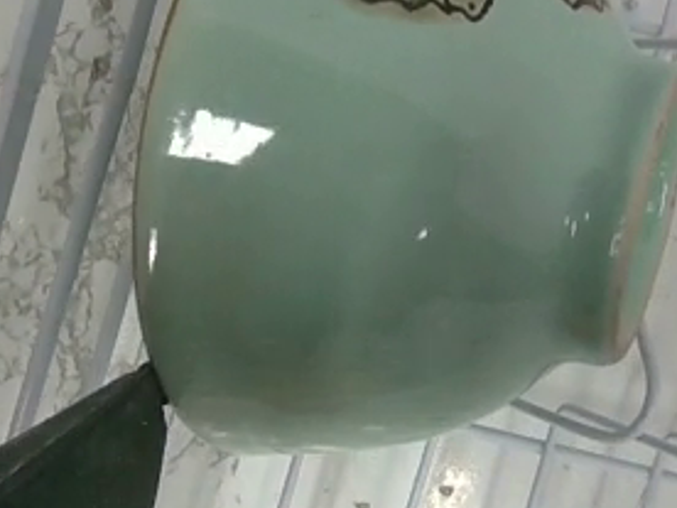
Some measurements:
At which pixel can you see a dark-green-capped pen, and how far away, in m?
I can't find the dark-green-capped pen in this picture.
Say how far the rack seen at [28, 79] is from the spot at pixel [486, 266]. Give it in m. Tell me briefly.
About 0.167 m apart.
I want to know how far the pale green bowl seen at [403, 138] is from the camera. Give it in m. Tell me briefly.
I'd estimate 0.128 m.
